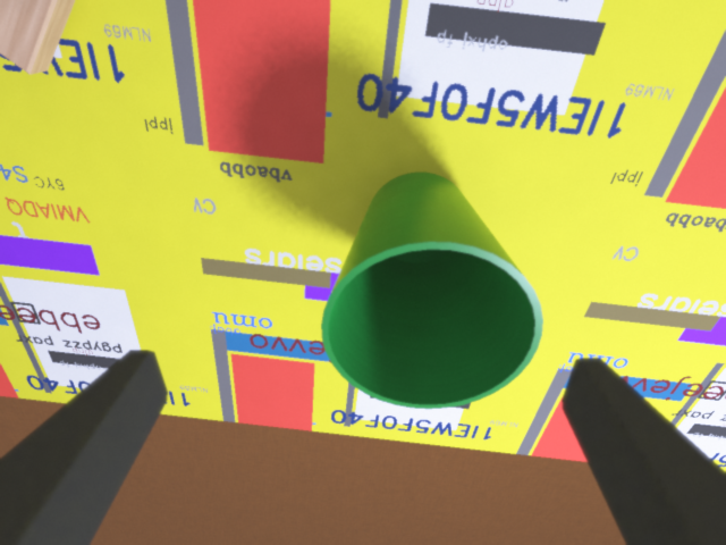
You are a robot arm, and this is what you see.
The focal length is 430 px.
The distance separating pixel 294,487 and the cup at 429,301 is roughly 1591 mm.
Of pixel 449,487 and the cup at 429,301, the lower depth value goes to the cup at 429,301.
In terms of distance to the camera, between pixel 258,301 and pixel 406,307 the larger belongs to pixel 258,301.
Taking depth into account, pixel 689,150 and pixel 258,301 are 282 mm apart.
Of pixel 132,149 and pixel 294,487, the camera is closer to pixel 132,149.
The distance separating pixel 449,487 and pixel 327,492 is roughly 456 mm.
